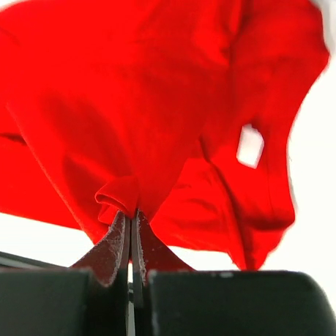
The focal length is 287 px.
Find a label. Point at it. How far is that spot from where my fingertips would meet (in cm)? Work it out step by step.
Where the fingertips would meet: at (131, 216), depth ≈ 14.9 cm
Label: at (250, 145), depth ≈ 22.8 cm
Forward = object depth − fingertip depth = 22.8 − 14.9 = 7.9 cm
Right of the fingertips ≈ 9.4 cm
Down from the fingertips ≈ -4.6 cm
Total distance = √(forward² + right² + down²) = √(7.9² + 9.4² + (-4.6)²) = 13.1 cm
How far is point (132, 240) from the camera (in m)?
0.105
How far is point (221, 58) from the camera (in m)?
0.209
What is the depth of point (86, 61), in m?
0.253
